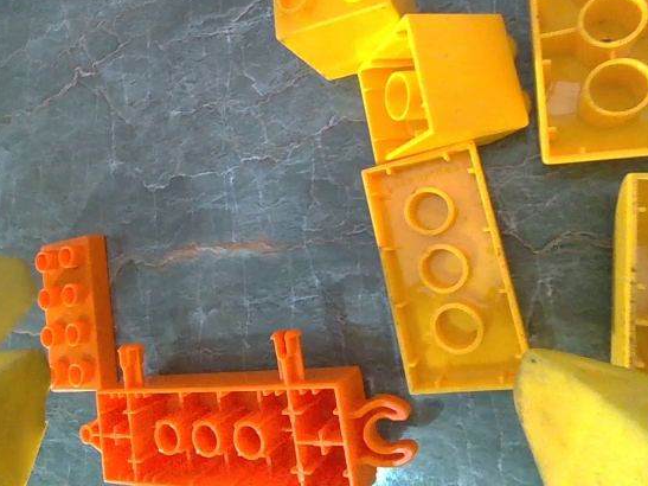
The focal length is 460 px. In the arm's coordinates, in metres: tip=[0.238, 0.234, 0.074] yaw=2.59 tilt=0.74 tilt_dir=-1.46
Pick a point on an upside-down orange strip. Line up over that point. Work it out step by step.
Upside-down orange strip: pixel (242, 433)
Where the gripper would land: (376, 328)
Offset right in the image ≈ -0.036 m
Offset up in the image ≈ -0.031 m
Image right, in the arm's axes = (cos(yaw), sin(yaw)) = (cos(2.59), sin(2.59)) = (-0.852, 0.524)
Image up, in the arm's axes = (-sin(yaw), cos(yaw)) = (-0.524, -0.852)
Move = offset right × image right + offset up × image up = -0.036 × (-0.852, 0.524) + (-0.031) × (-0.524, -0.852) = (0.047, 0.008) m
Target = tip + move = (0.238, 0.234) + (0.047, 0.008) = (0.285, 0.242) m
Length of the move = √(0.047² + 0.008²) = 0.048 m
Already lined up (within 0.02 m)? 0.048 ≥ 0.02, so no
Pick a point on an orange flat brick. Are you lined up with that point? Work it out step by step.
Orange flat brick: pixel (78, 312)
Where the gripper would land: (376, 328)
Offset right in the image ≈ -0.124 m
Offset up in the image ≈ -0.002 m
Image right, in the arm's axes = (cos(yaw), sin(yaw)) = (cos(2.59), sin(2.59)) = (-0.852, 0.524)
Image up, in the arm's axes = (-sin(yaw), cos(yaw)) = (-0.524, -0.852)
Move = offset right × image right + offset up × image up = -0.124 × (-0.852, 0.524) + (-0.002) × (-0.524, -0.852) = (0.107, -0.063) m
Target = tip + move = (0.238, 0.234) + (0.107, -0.063) = (0.345, 0.171) m
Length of the move = √(0.107² + (-0.063)²) = 0.124 m
Lined up (within 0.02 m)? 0.124 ≥ 0.02, so no
